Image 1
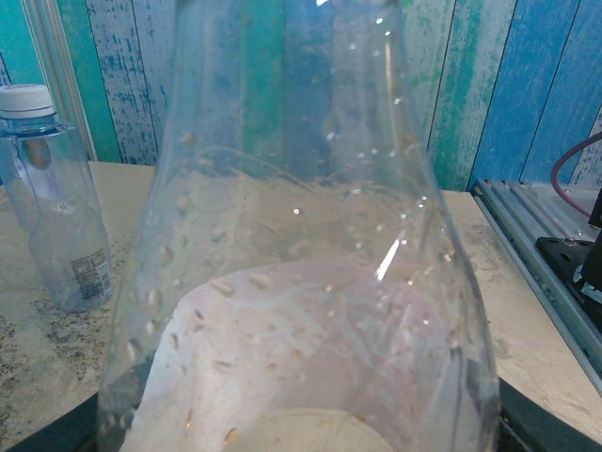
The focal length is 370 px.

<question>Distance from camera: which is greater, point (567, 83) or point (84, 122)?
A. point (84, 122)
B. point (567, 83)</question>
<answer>A</answer>
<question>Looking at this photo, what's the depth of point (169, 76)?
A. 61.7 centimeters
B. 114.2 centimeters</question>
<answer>A</answer>
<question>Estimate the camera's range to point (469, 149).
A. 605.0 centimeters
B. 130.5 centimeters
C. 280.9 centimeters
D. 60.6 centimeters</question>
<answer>D</answer>
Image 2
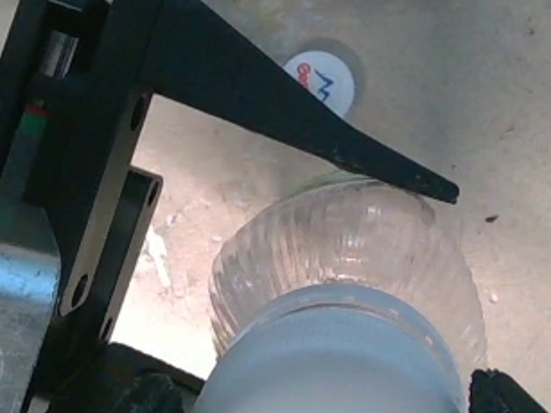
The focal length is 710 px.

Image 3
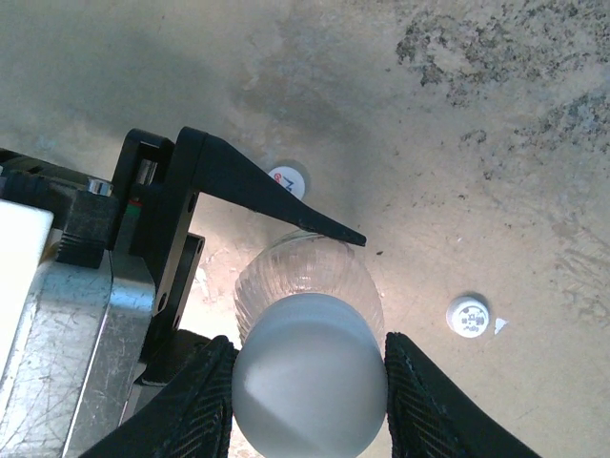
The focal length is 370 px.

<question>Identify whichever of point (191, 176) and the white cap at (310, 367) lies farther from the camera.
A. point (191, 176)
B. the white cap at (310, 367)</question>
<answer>A</answer>
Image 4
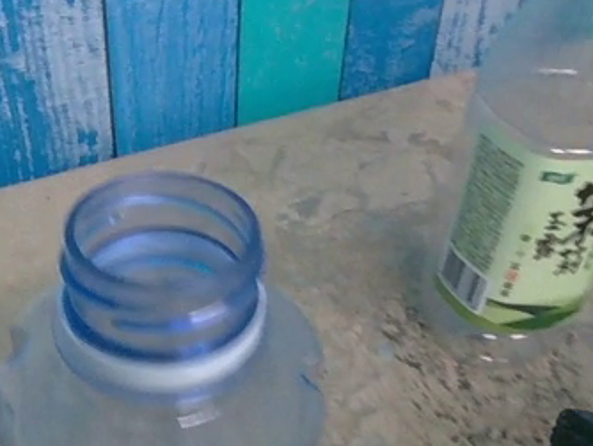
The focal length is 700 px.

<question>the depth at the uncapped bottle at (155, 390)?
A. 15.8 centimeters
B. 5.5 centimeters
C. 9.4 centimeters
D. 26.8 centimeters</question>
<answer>C</answer>
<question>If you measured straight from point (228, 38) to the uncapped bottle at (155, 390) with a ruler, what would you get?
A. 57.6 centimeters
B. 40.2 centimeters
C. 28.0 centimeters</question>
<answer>B</answer>
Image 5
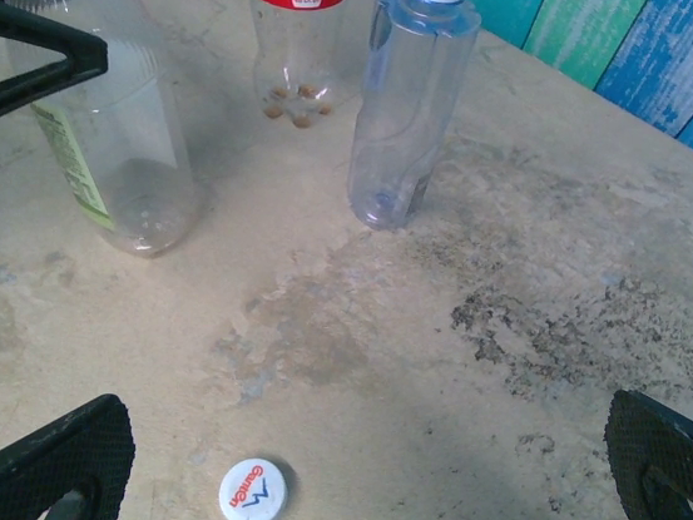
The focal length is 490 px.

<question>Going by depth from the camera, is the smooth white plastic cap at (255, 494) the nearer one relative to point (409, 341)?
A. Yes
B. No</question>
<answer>A</answer>
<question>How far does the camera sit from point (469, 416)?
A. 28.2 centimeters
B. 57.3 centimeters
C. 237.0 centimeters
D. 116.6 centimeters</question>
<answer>A</answer>
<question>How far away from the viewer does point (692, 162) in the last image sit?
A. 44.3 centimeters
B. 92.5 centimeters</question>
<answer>A</answer>
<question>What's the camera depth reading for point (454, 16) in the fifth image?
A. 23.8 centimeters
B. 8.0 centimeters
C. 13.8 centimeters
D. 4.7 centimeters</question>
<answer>A</answer>
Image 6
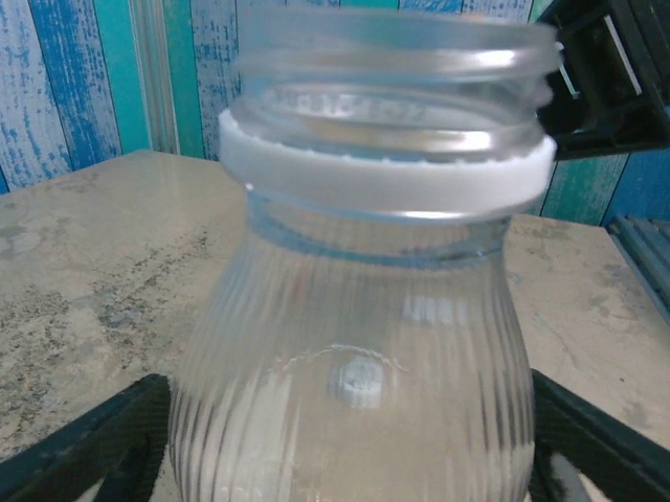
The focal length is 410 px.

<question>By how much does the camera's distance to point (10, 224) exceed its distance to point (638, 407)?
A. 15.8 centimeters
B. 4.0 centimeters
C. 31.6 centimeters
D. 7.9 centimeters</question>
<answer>A</answer>
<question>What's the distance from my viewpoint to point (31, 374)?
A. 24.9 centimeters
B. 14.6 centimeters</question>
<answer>A</answer>
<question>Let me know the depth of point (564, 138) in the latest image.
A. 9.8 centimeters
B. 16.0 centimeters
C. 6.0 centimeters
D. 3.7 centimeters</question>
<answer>B</answer>
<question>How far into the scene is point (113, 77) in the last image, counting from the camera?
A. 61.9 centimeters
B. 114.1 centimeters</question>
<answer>A</answer>
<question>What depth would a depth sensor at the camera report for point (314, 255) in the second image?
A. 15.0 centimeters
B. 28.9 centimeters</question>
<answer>A</answer>
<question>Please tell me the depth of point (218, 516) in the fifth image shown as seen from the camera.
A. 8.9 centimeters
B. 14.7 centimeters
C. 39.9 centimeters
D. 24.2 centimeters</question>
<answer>D</answer>
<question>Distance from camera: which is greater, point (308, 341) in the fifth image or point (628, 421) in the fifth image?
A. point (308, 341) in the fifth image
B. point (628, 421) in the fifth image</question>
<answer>A</answer>
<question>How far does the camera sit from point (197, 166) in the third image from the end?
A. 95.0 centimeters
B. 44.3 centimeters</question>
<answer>B</answer>
